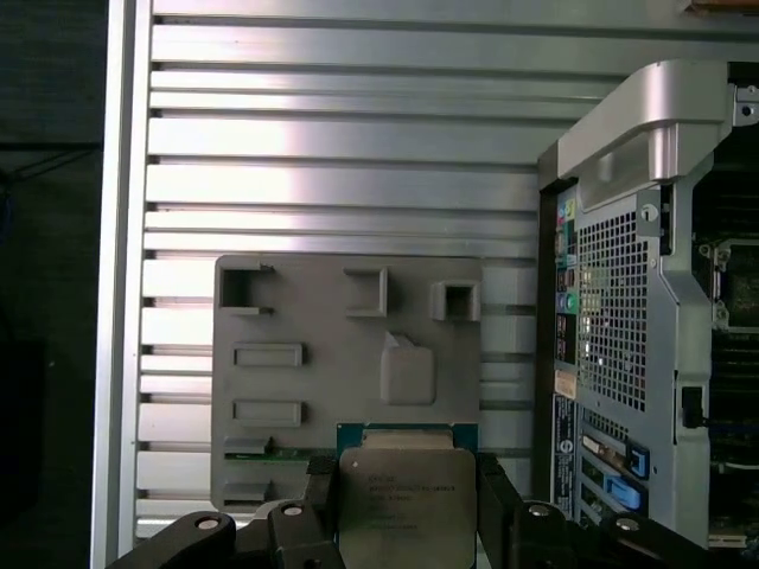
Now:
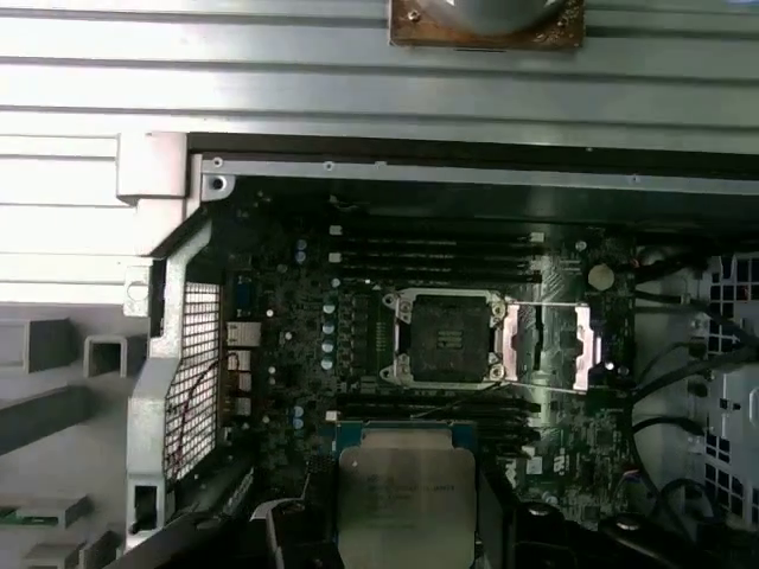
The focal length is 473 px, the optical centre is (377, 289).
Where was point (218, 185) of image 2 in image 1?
[747, 112]
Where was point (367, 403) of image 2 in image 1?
hidden
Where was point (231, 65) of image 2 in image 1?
[534, 29]
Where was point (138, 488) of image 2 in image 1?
[685, 390]
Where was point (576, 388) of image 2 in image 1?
out of view
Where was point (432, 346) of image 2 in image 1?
[746, 293]
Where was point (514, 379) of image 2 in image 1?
out of view
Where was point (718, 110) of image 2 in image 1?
out of view
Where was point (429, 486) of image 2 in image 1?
moved
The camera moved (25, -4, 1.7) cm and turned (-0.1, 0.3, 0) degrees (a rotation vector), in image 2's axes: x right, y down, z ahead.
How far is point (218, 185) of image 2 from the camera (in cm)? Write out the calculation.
In image 1: (747, 112)
Lens distortion: small
With the camera's turn undone = (747, 112) rotated by (0.1, -0.3, 0) degrees = (743, 112)
Disparity in x = 743 - 218 = 525 px
Pixels from centre = 743 - 377 = 366 px
Depth = (focal length · move right - pixels from centre · move ahead) / disparity = (473 · 25 - 366 · 1.7) / 525 = (11825 - 622.2) / 525 = 11202.8 / 525 = 21.3 cm
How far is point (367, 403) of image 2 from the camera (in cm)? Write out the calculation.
In image 1: hidden, so can't triangulate
Depth by eye ≈ 35.2 cm
